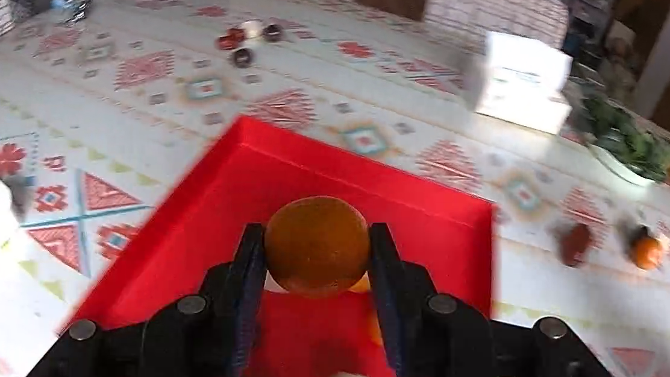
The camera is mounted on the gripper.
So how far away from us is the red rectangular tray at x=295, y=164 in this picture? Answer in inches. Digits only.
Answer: 12.8
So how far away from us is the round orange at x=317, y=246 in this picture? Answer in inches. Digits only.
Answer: 4.0
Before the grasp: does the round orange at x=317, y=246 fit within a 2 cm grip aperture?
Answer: No.
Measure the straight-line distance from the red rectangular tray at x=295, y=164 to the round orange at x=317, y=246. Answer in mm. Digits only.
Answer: 224
